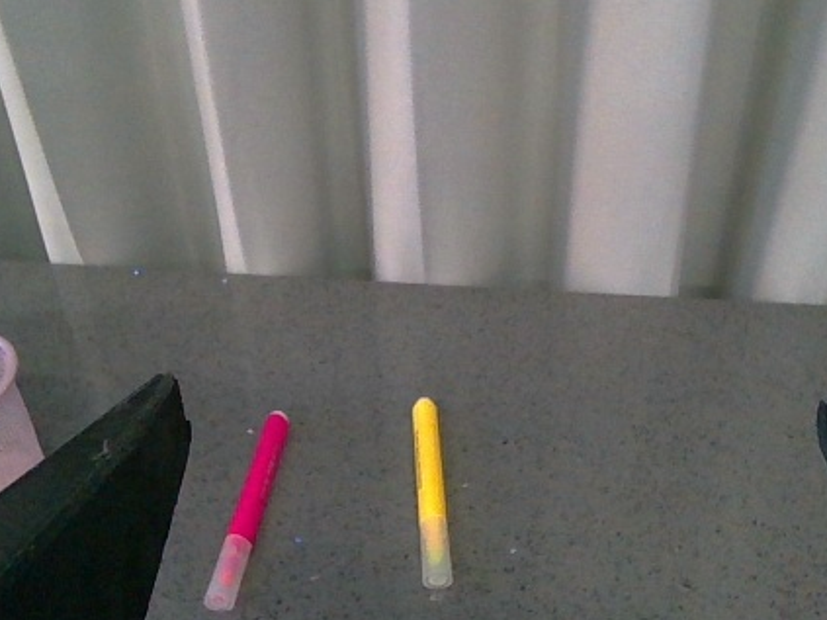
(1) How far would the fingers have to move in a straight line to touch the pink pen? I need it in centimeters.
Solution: 36.2 cm
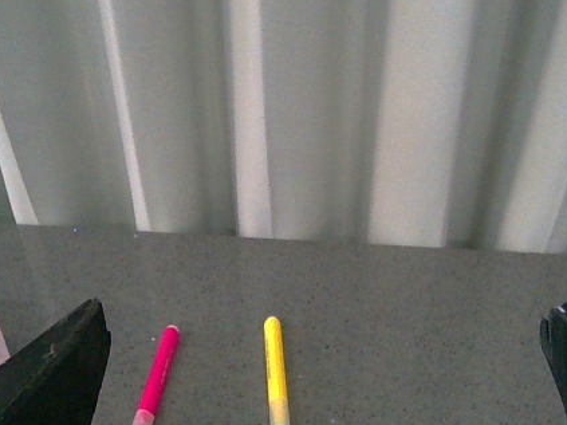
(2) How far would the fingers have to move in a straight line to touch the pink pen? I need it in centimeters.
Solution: 37.1 cm
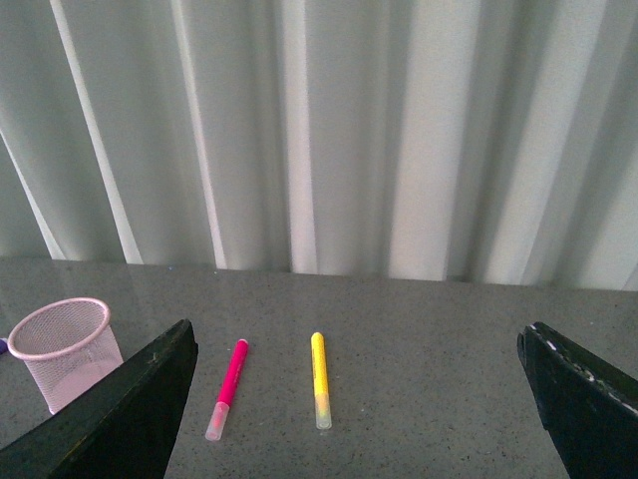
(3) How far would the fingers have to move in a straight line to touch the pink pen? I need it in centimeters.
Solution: 36.2 cm
